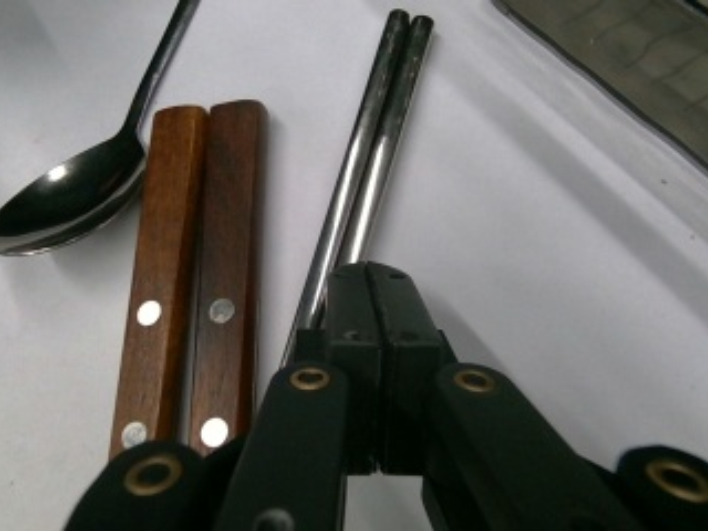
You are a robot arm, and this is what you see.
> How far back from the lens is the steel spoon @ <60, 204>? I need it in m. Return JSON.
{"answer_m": 0.120}
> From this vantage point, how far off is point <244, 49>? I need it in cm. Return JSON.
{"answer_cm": 15.3}
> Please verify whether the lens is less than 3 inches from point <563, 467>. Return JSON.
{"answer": true}
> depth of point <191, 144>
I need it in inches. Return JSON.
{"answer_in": 5.0}
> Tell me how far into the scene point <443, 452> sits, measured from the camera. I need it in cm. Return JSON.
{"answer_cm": 6.3}
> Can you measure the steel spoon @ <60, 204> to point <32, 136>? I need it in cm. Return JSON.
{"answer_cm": 4.5}
